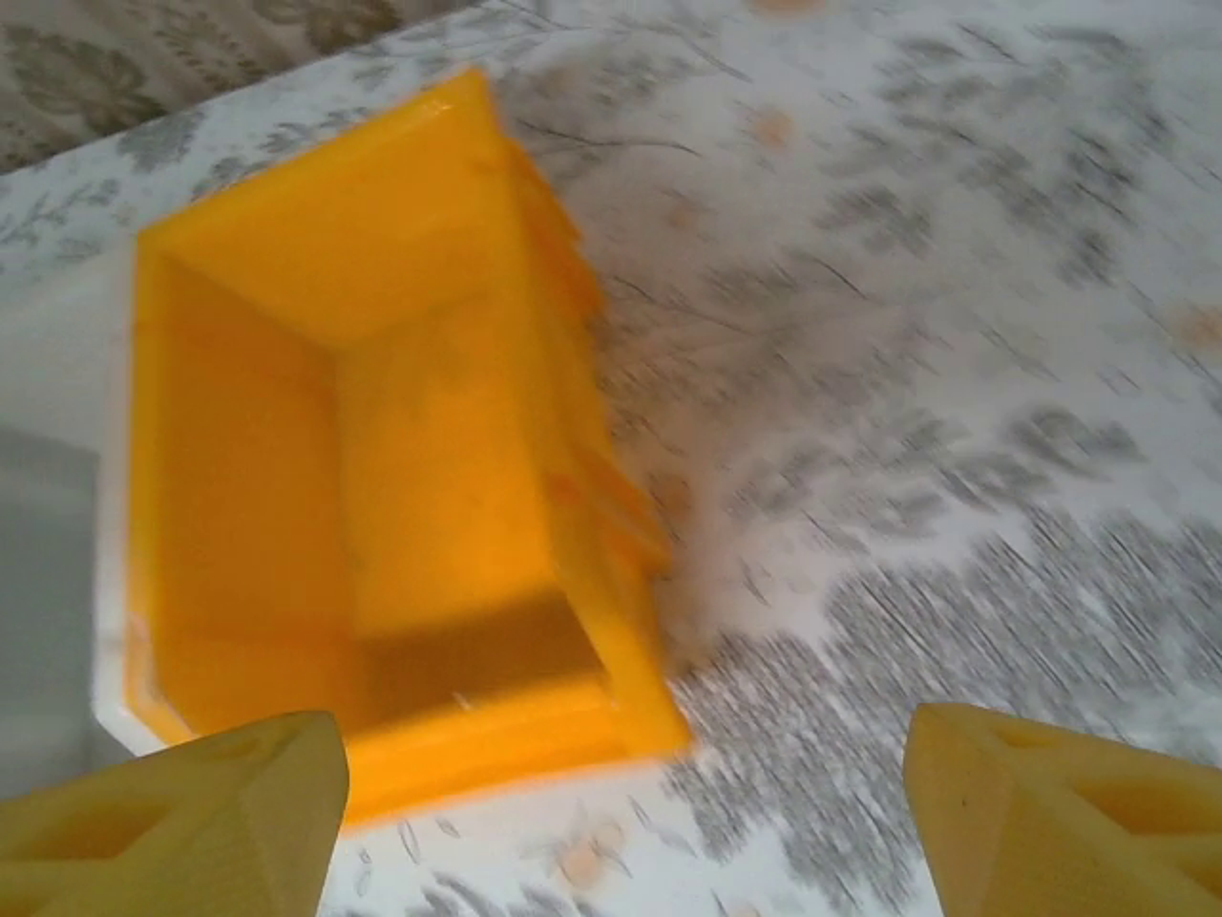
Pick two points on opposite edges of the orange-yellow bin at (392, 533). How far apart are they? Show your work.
Physical size ≈ 17.7 cm
Edge pixels: (293, 160), (436, 798)
Size in the image = sqrt((436 - 293)^2 + (798 - 160)^2) = 654 px
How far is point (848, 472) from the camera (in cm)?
21.2
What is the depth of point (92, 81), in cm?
36.2
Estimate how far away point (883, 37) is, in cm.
24.9
